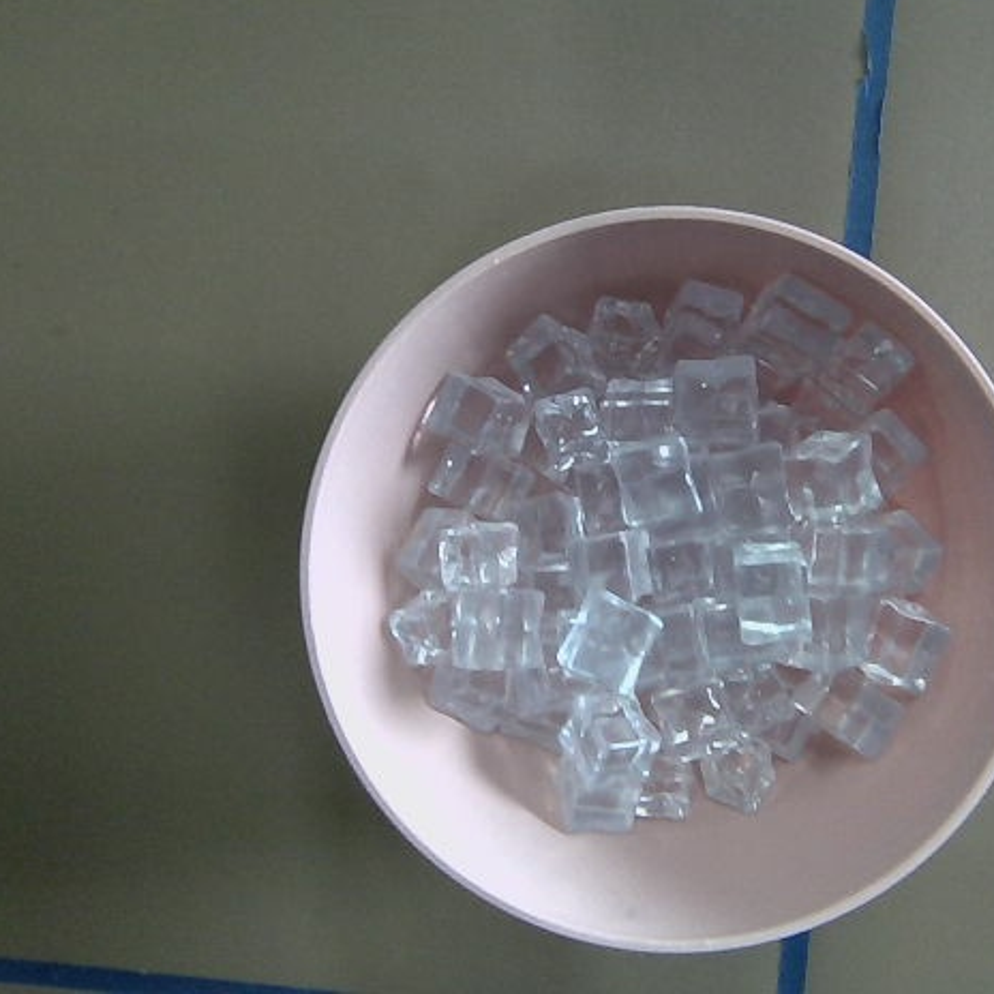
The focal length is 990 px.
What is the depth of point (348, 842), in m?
0.375
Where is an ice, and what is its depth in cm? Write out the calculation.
Location: (476, 410)
Edges: (435, 396), (525, 426)
Size in pixels = sqrt((525 - 435)^2 + (426 - 396)^2) = 95 px
True size ≈ 2.9 cm
Depth = focal length * true size / size in pixels = 990 * 2.9 / 95 = 30.2 cm
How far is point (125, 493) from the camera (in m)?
0.372
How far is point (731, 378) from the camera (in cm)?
30.4
